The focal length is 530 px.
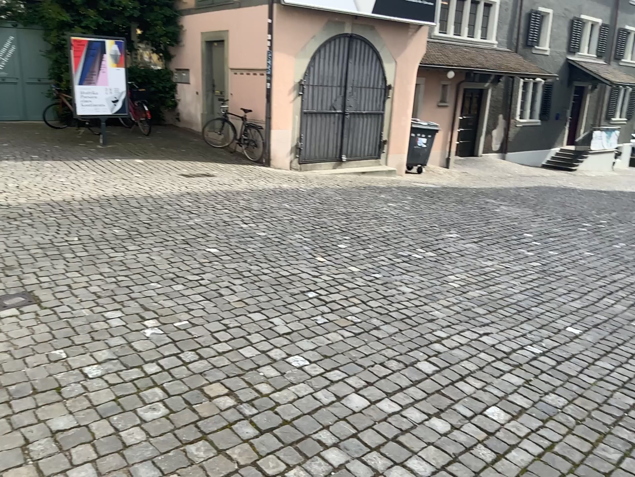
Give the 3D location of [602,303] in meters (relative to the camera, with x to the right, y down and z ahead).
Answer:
(2.41, 0.53, 4.38)

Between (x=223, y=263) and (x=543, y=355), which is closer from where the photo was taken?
(x=543, y=355)

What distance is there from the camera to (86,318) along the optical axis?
3.07 meters

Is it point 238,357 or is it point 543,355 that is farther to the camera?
point 543,355

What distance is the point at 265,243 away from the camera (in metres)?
4.99

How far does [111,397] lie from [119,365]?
0.93 feet

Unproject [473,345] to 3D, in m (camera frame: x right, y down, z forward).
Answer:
(0.99, 0.65, 3.24)

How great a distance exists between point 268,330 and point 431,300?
141cm

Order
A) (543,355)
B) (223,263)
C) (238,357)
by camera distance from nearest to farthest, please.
(238,357) → (543,355) → (223,263)

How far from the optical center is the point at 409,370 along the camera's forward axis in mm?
2846

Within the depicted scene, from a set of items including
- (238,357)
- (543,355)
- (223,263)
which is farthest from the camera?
(223,263)

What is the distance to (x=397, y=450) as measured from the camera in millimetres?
2195

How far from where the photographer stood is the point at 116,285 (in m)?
3.59

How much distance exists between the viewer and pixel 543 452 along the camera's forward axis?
228 centimetres

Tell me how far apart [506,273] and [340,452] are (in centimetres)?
330

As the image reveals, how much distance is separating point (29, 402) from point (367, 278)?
8.74ft

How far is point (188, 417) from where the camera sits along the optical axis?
225 centimetres

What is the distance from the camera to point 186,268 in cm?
407

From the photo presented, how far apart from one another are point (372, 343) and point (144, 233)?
2701 mm

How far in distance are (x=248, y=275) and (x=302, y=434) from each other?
1948 mm

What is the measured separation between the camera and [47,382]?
239cm

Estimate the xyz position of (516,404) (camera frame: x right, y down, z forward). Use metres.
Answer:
(1.01, 0.82, 2.61)
